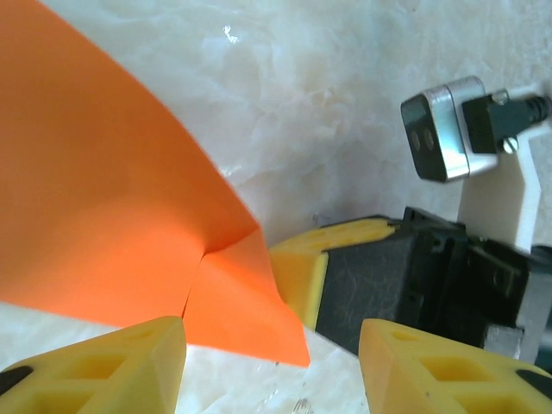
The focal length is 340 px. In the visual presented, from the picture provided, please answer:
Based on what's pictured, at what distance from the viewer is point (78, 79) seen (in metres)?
0.122

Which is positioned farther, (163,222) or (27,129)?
(163,222)

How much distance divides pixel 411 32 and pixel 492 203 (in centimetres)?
15.1

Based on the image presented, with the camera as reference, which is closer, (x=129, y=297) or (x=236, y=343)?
(x=129, y=297)

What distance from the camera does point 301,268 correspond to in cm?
13.3

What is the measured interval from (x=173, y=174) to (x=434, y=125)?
4.17 inches

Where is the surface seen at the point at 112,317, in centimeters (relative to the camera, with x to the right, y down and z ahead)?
(-6.4, 4.4, 13.7)

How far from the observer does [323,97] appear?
0.628ft

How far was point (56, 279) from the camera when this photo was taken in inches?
4.89

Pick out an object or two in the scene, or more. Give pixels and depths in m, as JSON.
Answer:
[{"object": "paper", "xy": [112, 197], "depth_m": 0.132}]

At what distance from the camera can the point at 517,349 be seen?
113mm

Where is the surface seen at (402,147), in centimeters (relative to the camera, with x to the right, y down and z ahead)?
(9.3, -4.4, 23.8)

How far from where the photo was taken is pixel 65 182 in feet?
0.404

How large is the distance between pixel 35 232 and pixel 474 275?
0.529 feet

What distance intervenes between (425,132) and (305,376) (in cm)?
15.2

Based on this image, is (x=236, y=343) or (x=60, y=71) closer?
(x=60, y=71)

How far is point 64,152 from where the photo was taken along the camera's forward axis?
122 millimetres

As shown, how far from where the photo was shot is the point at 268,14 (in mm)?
167
